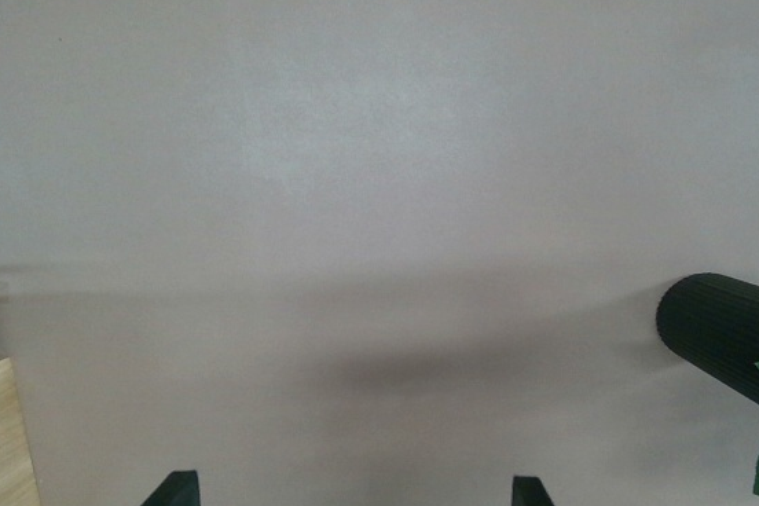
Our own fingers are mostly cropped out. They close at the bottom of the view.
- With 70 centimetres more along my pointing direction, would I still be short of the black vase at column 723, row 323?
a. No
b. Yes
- a
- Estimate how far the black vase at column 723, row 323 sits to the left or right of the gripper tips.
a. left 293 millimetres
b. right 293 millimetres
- b
